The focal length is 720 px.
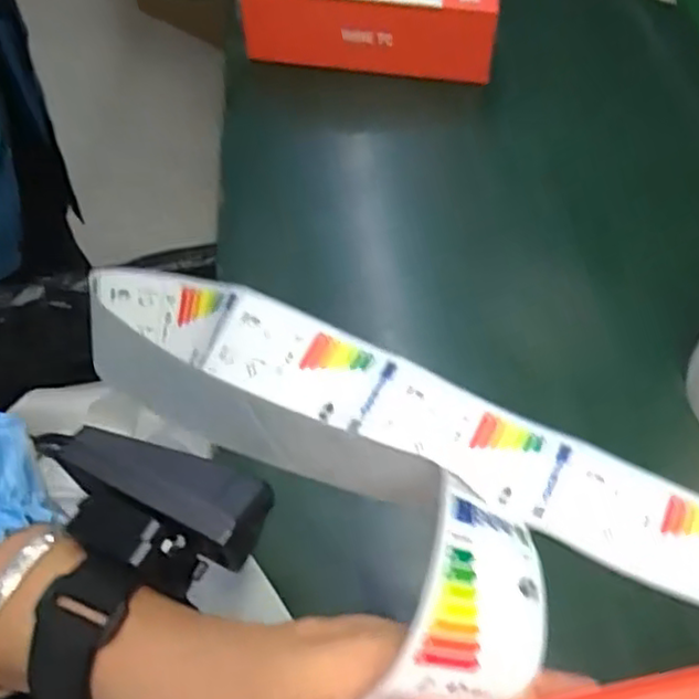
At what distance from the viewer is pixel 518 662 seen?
0.216m

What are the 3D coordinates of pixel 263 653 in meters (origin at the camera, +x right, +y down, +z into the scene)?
(-0.026, 0.093, 0.221)

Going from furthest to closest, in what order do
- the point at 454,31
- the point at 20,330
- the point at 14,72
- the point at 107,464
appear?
the point at 14,72
the point at 20,330
the point at 454,31
the point at 107,464

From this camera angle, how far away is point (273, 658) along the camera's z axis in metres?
0.219

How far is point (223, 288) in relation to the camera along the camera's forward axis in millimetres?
410

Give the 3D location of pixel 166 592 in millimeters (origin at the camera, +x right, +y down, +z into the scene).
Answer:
(-60, 82, 246)

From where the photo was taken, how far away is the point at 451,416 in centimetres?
36.1

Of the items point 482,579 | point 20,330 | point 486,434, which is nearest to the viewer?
point 482,579

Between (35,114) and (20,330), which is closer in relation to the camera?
(20,330)

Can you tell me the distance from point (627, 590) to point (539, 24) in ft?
1.738

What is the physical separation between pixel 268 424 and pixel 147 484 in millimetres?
46

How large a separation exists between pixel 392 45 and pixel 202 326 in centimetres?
26.2

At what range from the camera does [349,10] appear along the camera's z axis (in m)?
0.517

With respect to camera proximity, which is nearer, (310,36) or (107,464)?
(107,464)

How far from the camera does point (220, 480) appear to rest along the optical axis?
25.3cm

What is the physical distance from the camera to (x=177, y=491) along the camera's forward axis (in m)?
0.246

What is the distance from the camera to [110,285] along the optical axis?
1.400 feet

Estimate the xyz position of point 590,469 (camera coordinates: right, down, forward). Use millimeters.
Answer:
(119, 59, 345)

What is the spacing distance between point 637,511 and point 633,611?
0.046 meters

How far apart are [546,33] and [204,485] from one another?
0.556 m

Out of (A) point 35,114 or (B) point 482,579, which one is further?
(A) point 35,114

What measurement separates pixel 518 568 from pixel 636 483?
0.492ft

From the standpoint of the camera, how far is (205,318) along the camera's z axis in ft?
1.361
